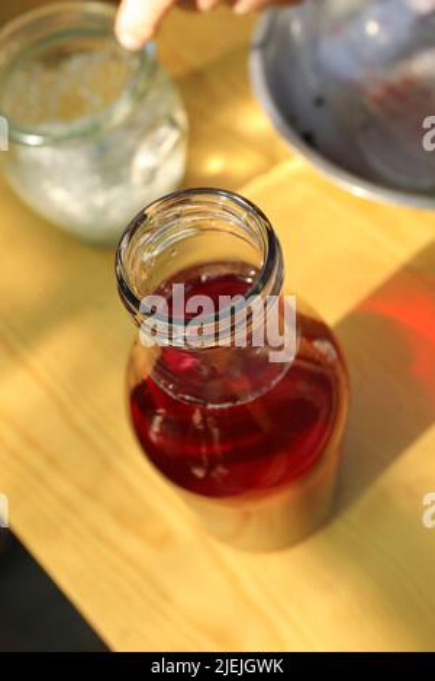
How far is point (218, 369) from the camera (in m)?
0.36
